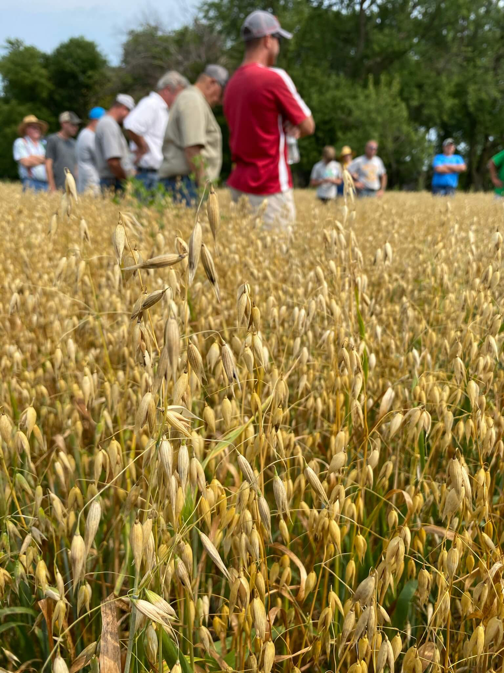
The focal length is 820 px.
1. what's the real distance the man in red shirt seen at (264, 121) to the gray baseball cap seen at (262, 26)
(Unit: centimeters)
53.7 centimeters
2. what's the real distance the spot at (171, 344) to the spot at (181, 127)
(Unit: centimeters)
312.7 centimeters
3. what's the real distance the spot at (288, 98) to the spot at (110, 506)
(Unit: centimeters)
269.2 centimeters
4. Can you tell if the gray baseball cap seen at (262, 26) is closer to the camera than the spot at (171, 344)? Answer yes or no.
no
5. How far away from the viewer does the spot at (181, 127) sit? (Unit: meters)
5.295 meters
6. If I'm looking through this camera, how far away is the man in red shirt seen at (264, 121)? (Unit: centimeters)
475.0 centimeters
